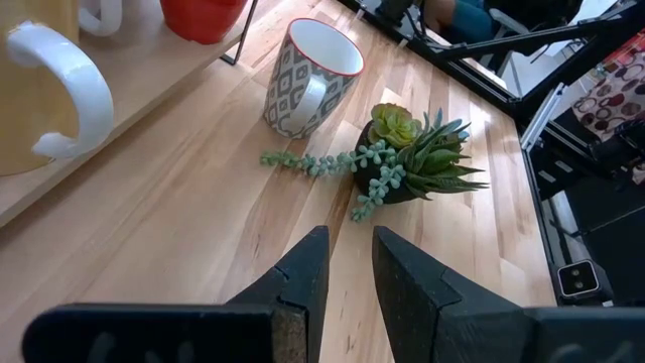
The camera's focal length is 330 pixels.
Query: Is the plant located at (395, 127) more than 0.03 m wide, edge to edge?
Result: yep
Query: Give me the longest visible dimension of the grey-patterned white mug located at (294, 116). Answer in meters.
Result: 0.124
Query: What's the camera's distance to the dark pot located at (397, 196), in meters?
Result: 0.337
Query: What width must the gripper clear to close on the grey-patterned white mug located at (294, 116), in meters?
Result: 0.074
